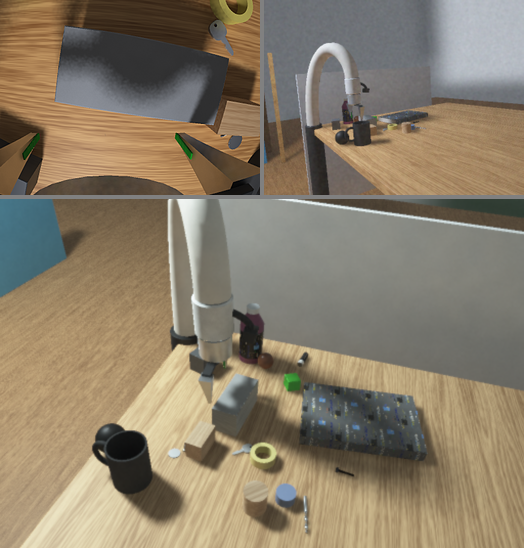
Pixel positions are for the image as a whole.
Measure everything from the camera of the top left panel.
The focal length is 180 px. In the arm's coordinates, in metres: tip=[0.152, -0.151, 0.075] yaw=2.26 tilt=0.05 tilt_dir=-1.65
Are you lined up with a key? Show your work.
Key: pixel (219, 34)
Spot straight below the gripper: (109, 116)
Offset right in the image ≈ 0.117 m
Offset up in the image ≈ 0.089 m
Image right, in the arm's axes = (cos(yaw), sin(yaw)) = (cos(2.26), sin(2.26)) = (-0.636, 0.772)
Image up, in the arm's axes = (-sin(yaw), cos(yaw)) = (-0.772, -0.636)
Move = offset right · image right + offset up · image up = 0.117 · (-0.636, 0.772) + 0.089 · (-0.772, -0.636) = (-0.143, 0.034) m
New position = tip + move = (0.152, -0.151) + (-0.143, 0.034) = (0.009, -0.117) m
Length of the move = √((-0.143)² + 0.034²) = 0.147 m
Lined up (within 0.02 m)? 0.147 ≥ 0.02, so no
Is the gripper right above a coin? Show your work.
Coin: pixel (235, 141)
Spot straight below the gripper: (109, 116)
Offset right in the image ≈ 0.159 m
Offset up in the image ≈ -0.039 m
Image right, in the arm's axes = (cos(yaw), sin(yaw)) = (cos(2.26), sin(2.26)) = (-0.636, 0.772)
Image up, in the arm's axes = (-sin(yaw), cos(yaw)) = (-0.772, -0.636)
Move = offset right · image right + offset up · image up = 0.159 · (-0.636, 0.772) + (-0.039) · (-0.772, -0.636) = (-0.071, 0.148) m
New position = tip + move = (0.152, -0.151) + (-0.071, 0.148) = (0.081, -0.003) m
Length of the move = √((-0.071)² + 0.148²) = 0.164 m
Lined up (within 0.02 m)? 0.164 ≥ 0.02, so no
